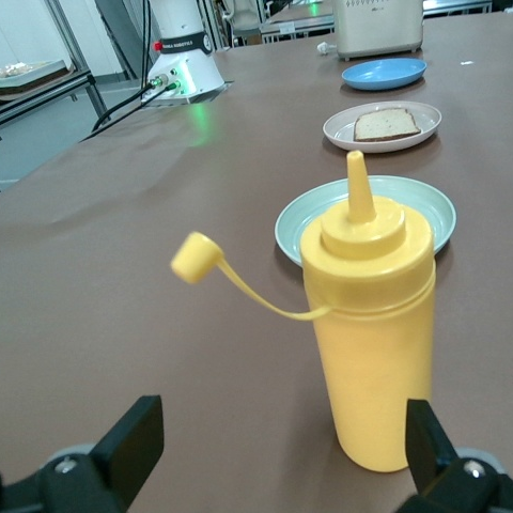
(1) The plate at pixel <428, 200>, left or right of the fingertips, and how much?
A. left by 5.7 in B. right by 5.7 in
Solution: B.
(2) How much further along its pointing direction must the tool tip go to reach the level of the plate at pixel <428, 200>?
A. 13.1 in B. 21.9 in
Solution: A.
